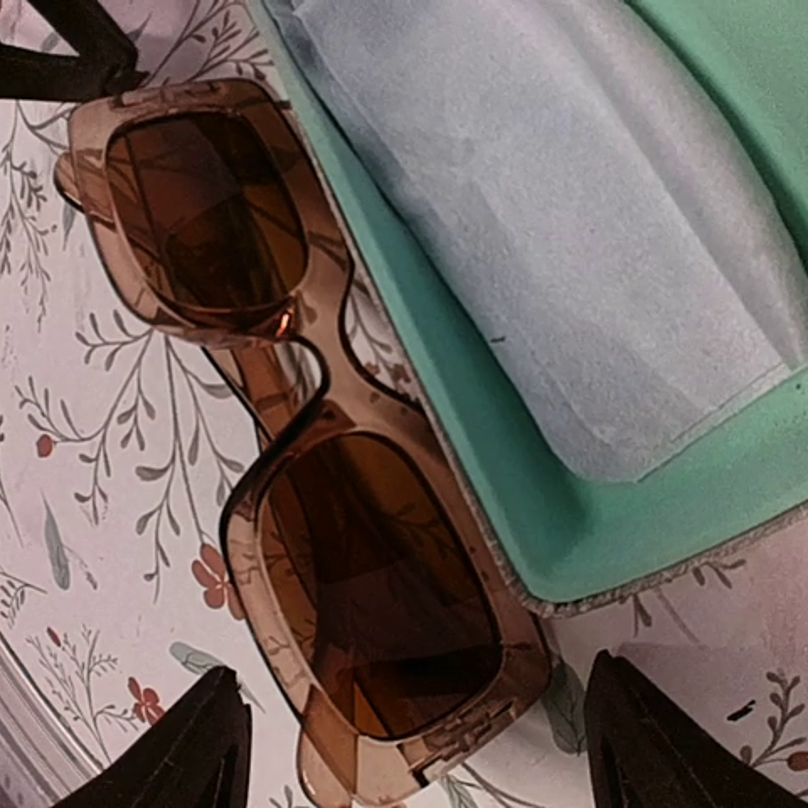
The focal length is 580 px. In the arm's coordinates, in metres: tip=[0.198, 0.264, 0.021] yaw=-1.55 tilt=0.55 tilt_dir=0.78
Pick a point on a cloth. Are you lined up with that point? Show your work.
Cloth: pixel (593, 209)
Going straight down, the gripper lands at: (417, 694)
Gap right in the picture ≈ 0.029 m
Gap up in the picture ≈ 0.083 m
Picture right, in the arm's axes = (cos(yaw), sin(yaw)) = (cos(-1.55), sin(-1.55)) = (0.021, -1.000)
Picture up, in the arm's axes = (-sin(yaw), cos(yaw)) = (1.000, 0.021)
Move = gap right × picture right + gap up × picture up = 0.029 × (0.021, -1.000) + 0.083 × (1.000, 0.021) = (0.084, -0.027) m
Target = tip + move = (0.198, 0.264) + (0.084, -0.027) = (0.282, 0.237) m
Distance to move = √(0.084² + (-0.027)²) = 0.088 m
Lined up (within 0.02 m)? 0.088 ≥ 0.02, so no
